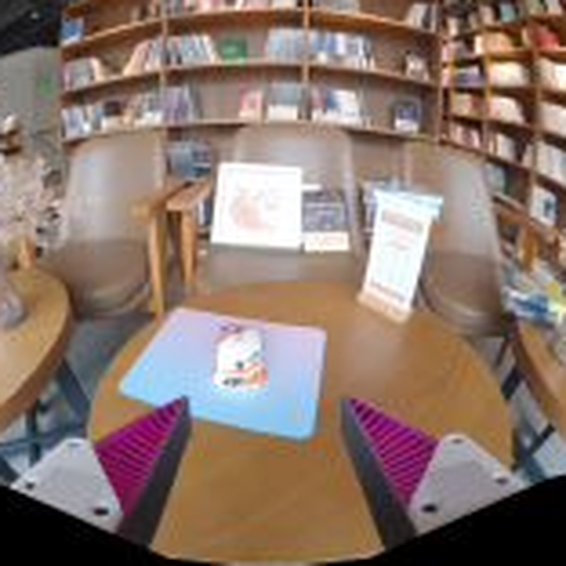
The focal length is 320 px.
point <27, 390> camera range - 34 cm
point <190, 462> depth - 30 cm
farther from viewpoint point <375, 292> vs point <397, 107> - point <397, 107>
point <411, 310> camera depth - 58 cm
depth reading for point <70, 48> - 131 cm
point <335, 67> distance from lens - 152 cm
